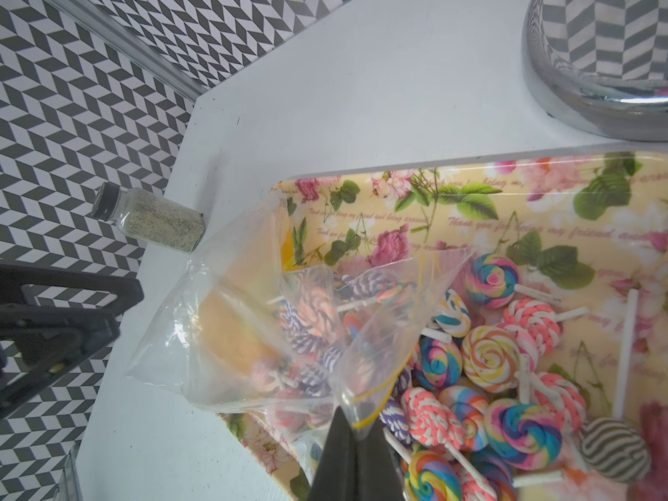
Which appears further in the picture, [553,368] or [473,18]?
[473,18]

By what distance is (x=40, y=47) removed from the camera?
1.598 feet

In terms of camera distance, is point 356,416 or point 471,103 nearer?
point 356,416

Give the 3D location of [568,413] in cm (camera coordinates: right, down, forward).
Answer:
(9.6, 6.3, 11.3)

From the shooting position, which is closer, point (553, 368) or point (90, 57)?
point (553, 368)

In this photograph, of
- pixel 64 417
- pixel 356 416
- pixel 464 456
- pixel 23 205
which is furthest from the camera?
pixel 64 417

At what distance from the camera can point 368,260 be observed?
0.674 ft

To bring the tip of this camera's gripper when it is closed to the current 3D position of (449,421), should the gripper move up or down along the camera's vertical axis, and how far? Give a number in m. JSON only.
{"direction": "down", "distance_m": 0.019}

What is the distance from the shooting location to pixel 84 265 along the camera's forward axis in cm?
54.1

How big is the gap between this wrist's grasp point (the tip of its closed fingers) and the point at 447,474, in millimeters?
64

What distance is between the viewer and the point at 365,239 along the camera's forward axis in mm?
214

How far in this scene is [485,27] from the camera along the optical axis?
21.5 centimetres

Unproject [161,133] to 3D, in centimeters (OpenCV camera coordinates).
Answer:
(-37.9, -23.9, 62.2)

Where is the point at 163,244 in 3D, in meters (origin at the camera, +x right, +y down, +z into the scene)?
(-0.233, -0.007, 0.382)

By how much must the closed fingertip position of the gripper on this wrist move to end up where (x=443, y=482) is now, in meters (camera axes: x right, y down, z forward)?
(0.042, 0.040, 0.025)

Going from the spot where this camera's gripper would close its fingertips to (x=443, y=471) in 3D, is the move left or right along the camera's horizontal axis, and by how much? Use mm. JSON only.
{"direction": "right", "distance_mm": 43}

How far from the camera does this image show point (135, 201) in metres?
0.34

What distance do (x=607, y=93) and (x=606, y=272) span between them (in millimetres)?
78

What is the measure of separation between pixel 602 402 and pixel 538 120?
0.14 meters

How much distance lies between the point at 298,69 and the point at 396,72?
0.17 meters

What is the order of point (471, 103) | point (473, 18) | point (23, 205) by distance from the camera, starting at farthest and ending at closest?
point (23, 205) → point (473, 18) → point (471, 103)

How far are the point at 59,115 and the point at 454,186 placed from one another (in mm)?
681

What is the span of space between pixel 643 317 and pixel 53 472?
87.7 centimetres

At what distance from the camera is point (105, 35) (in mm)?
528

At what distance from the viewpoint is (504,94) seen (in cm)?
18.9

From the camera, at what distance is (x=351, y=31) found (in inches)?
12.87

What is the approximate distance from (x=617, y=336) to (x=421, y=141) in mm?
159
